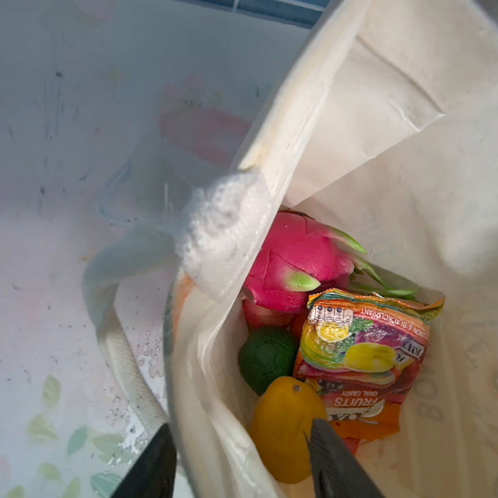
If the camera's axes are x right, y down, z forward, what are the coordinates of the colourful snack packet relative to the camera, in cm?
(9.9, 5.2, 22.8)
